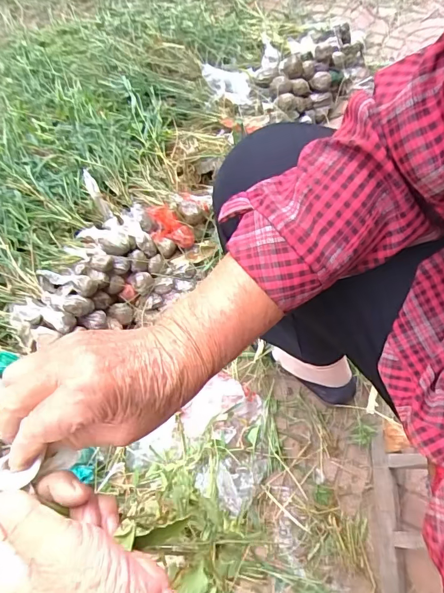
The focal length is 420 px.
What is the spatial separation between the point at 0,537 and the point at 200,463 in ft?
1.549

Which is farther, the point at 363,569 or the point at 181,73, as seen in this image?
the point at 181,73

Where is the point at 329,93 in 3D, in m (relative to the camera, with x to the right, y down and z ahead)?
(0.268, -0.506, 1.046)

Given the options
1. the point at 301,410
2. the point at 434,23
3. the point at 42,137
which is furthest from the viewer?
the point at 434,23

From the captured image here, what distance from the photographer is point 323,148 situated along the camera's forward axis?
1.013 ft

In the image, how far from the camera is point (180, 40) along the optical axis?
1108mm

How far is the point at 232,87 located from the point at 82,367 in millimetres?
896

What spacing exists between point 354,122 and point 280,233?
0.098 metres

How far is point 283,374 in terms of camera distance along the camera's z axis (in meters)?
0.748

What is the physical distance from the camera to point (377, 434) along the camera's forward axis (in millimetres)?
688

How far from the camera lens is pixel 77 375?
0.238 meters

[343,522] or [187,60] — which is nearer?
[343,522]

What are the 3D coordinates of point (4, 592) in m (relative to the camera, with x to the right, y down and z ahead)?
(-0.113, 0.154, 0.217)

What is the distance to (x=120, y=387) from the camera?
0.243 meters

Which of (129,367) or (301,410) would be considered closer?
(129,367)

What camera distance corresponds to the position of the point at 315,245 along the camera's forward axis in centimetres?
29.1

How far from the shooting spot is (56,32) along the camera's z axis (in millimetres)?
1484

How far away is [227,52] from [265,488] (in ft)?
3.325

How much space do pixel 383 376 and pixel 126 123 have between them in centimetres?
82.7

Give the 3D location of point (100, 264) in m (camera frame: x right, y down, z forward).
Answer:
(-0.212, -0.055, 0.731)

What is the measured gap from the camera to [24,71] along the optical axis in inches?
50.70

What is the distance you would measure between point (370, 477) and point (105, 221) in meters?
0.644

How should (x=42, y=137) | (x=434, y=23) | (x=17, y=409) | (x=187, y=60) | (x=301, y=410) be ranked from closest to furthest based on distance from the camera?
1. (x=17, y=409)
2. (x=301, y=410)
3. (x=42, y=137)
4. (x=187, y=60)
5. (x=434, y=23)
